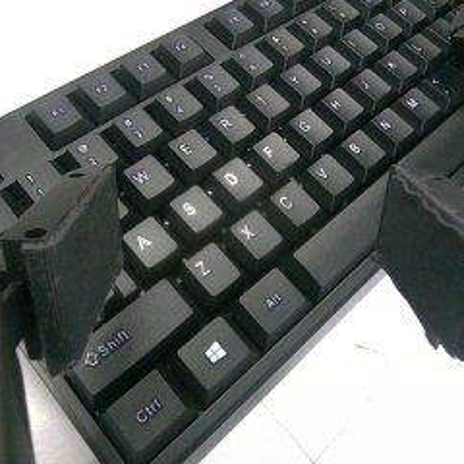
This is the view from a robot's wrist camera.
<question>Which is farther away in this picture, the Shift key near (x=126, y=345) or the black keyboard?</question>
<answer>the black keyboard</answer>
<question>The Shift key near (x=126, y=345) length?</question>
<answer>~1.5 in</answer>
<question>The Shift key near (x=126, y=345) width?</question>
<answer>~0.7 in</answer>
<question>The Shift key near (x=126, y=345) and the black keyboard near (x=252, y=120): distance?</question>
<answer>~3.7 in</answer>
